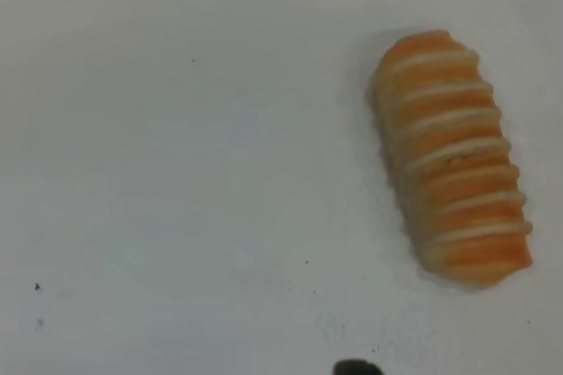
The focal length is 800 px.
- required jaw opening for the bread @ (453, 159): 7cm
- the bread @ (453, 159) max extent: 15cm
